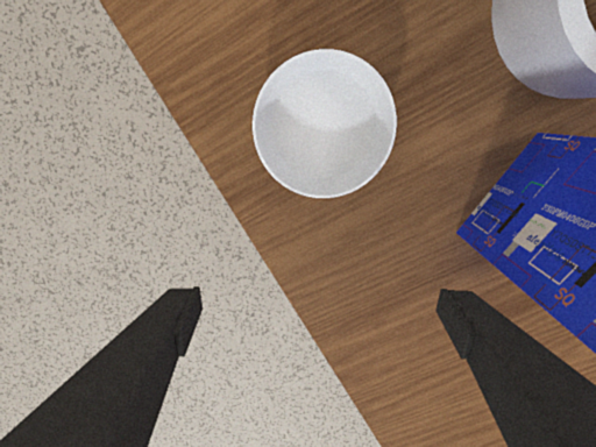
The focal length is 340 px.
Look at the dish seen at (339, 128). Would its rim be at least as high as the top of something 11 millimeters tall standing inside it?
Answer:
yep
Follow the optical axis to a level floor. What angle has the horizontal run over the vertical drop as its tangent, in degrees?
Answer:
18
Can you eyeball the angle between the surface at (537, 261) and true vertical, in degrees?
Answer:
0
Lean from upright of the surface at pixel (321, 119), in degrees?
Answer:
90
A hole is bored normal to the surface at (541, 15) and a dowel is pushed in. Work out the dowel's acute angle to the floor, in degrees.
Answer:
0
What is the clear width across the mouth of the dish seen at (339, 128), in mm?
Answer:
66
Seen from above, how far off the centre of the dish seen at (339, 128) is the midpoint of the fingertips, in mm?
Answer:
48
